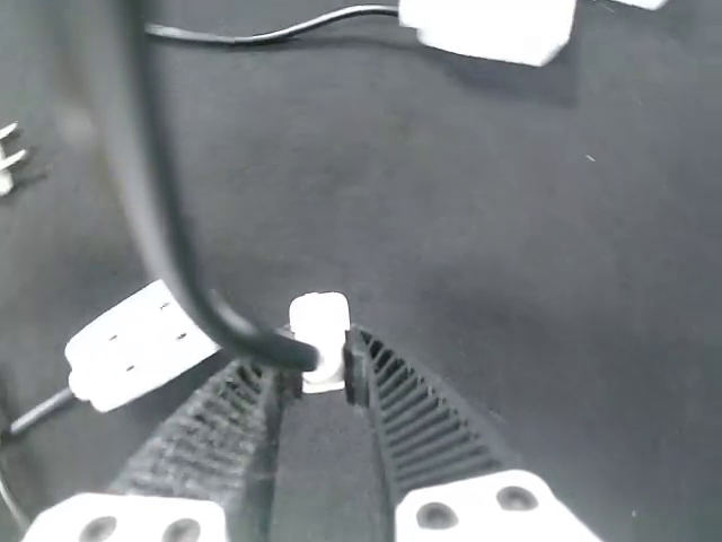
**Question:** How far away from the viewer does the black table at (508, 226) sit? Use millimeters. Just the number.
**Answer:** 191

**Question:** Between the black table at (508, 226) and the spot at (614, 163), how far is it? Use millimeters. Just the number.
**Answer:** 46

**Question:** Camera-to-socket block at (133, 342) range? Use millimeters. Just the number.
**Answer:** 179

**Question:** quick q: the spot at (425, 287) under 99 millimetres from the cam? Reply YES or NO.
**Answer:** NO

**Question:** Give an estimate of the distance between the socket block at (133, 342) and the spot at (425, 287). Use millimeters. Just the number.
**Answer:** 105

